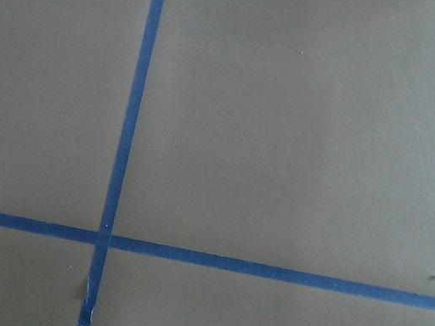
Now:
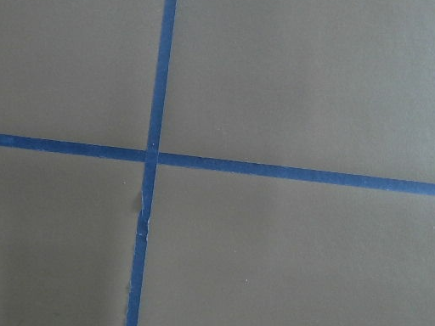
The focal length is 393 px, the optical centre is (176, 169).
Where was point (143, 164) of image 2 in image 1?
[93, 246]
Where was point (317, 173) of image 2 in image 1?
[283, 271]
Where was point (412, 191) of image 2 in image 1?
[386, 299]
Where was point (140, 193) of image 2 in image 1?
[87, 278]
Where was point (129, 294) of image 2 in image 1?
out of view
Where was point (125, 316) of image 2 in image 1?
out of view
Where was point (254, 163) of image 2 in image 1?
[215, 255]
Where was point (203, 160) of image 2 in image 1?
[159, 247]
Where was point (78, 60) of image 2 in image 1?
[35, 129]
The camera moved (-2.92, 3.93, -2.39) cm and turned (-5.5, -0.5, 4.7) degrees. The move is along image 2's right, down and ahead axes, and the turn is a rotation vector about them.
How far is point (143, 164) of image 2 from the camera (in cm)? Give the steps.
Match in image 1: (93, 246)
Lens distortion: small
Without the rotation = (93, 246) rotated by (5.5, 0.5, -4.7) degrees = (103, 214)
Shift in y = 214 − 164 = 50 px
Pixels from centre = 214 − 169 = 45 px
Depth = (focal length × move down − pixels from centre × move ahead) / shift = (393 × 3.93 − 45 × (-2.39)) / 50 = (1544.49 − (-107.55)) / 50 = 1652.04 / 50 = 33.0 cm
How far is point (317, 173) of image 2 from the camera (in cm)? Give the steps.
Match in image 1: (283, 271)
Lens distortion: small
Without the rotation = (283, 271) rotated by (5.5, 0.5, -4.7) degrees = (291, 223)
Shift in y = 223 − 173 = 50 px
Pixels from centre = 223 − 169 = 54 px
Depth = (focal length × move down − pixels from centre × move ahead) / shift = (393 × 3.93 − 54 × (-2.39)) / 50 = (1544.49 − (-129.06)) / 50 = 1673.55 / 50 = 33.5 cm
